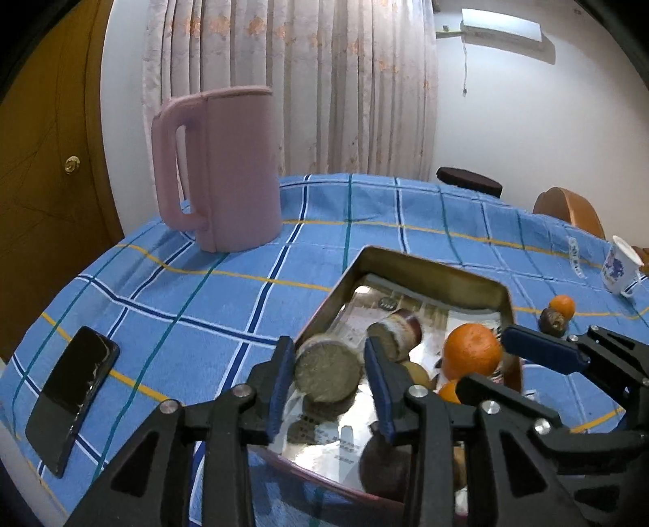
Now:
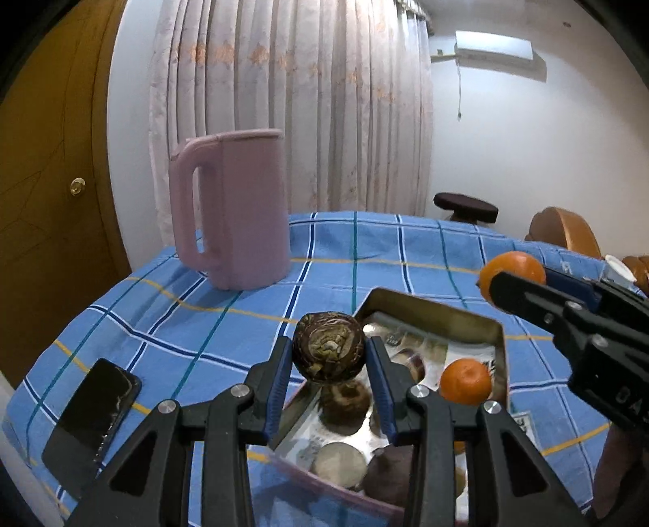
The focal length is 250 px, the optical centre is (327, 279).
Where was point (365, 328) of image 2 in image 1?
[357, 291]
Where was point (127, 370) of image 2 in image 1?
[107, 336]
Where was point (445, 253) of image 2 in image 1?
[445, 218]
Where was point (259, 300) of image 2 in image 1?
[246, 262]
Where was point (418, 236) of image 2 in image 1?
[417, 199]
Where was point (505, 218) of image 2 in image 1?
[509, 195]
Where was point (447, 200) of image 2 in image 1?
[450, 174]
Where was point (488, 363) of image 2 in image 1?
[493, 330]
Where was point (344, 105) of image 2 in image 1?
[345, 75]
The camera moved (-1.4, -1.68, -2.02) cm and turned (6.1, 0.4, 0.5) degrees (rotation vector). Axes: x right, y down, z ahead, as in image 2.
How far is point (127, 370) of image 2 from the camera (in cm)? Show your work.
Match in image 1: (107, 336)
Lens distortion: too large to triangulate
Depth by eye ~ 18.6 cm
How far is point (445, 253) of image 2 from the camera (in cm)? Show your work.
Match in image 1: (445, 218)
Lens distortion: too large to triangulate
Depth by eye ~ 39.1 cm
